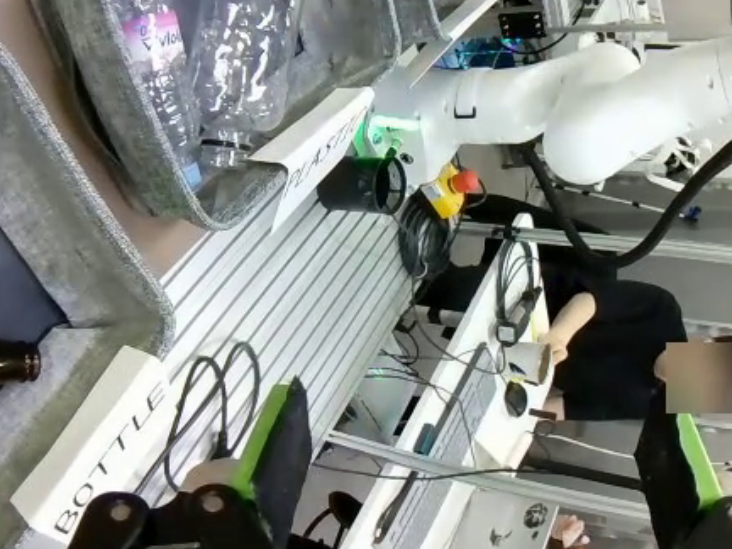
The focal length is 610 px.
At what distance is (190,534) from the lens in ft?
0.33

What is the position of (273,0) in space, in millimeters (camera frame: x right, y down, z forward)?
(-92, -260, 544)

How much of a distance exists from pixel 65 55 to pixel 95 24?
3.01 inches

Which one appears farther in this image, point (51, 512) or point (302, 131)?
point (302, 131)

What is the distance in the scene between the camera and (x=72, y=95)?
431 millimetres

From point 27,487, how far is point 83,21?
30.2 centimetres

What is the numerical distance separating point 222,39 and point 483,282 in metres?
0.98

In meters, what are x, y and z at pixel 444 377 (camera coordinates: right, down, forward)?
(0.155, 0.205, 1.205)

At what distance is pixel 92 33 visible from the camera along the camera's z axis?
1.186ft

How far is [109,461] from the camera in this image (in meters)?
0.38

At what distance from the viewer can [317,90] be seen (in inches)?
23.94

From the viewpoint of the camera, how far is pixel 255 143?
0.56m

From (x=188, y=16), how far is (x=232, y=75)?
2.82 inches

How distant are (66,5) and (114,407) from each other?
27.0 cm

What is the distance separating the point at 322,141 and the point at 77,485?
1.145 feet

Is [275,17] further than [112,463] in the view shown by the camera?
Yes

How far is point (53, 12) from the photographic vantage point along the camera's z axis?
391 mm

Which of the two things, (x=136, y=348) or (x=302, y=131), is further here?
(x=302, y=131)

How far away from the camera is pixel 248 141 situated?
1.809 feet

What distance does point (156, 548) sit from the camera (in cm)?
9.7

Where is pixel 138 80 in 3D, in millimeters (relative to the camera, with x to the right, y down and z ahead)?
(-152, -126, 375)
